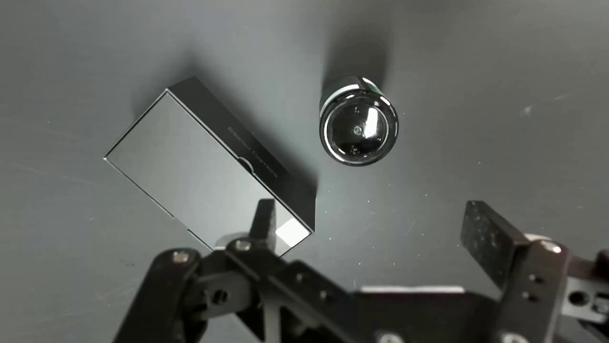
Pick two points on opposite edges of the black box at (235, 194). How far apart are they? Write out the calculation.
Actual size ≈ 19.6 cm
Endpoints: (144, 112), (293, 247)
Apparent size = √((293 - 144)² + (247 - 112)²) = 201 px
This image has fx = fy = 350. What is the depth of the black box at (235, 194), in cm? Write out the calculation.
Depth = focal length × actual size / apparent size = 350 × 19.6 / 201 = 34.1 cm
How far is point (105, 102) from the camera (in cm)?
39.5
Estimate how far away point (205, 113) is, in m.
0.339
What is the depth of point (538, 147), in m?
0.396
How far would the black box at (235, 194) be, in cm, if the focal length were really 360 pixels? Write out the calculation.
Depth = focal length × actual size / apparent size = 360 × 19.6 / 201 = 35.1 cm
